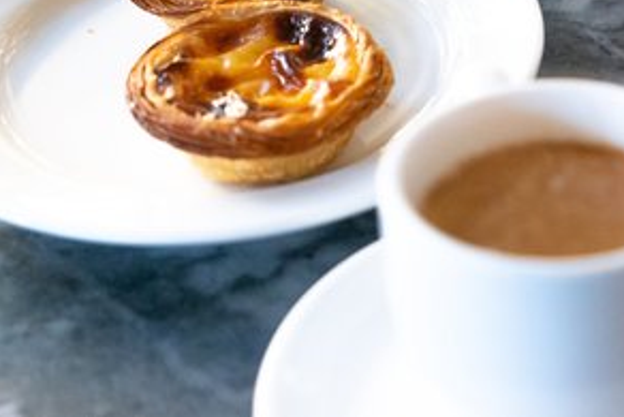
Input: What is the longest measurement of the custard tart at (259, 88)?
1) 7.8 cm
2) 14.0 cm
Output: 1
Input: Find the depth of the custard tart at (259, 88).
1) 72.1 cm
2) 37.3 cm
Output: 1
